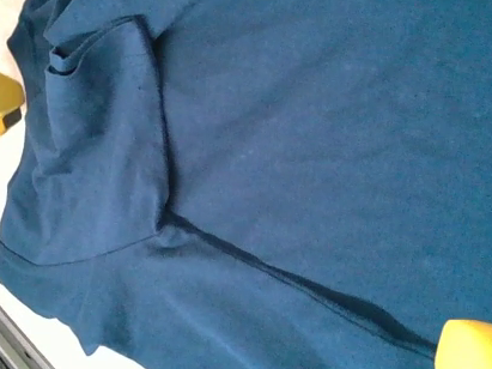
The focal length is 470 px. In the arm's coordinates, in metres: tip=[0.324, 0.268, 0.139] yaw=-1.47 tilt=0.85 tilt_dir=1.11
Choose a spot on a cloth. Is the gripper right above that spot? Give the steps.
Cloth: at (305, 152)
Spot straight below the gripper: (424, 247)
Error right in the picture ≈ -0.054 m
Error up in the picture ≈ 0.037 m
Picture right, in the arm's axes = (cos(yaw), sin(yaw)) = (cos(-1.47), sin(-1.47)) = (0.101, -0.995)
Picture up, in the arm's axes = (-sin(yaw), cos(yaw)) = (0.995, 0.101)
Move = error right × picture right + error up × picture up = -0.054 × (0.101, -0.995) + 0.037 × (0.995, 0.101) = (0.031, 0.057) m
Goal = tip + move = (0.324, 0.268) + (0.031, 0.057) = (0.355, 0.325) m
Distance to move = √(0.031² + 0.057²) = 0.065 m
Lined up (within 0.02 m)? 0.065 ≥ 0.02, so no
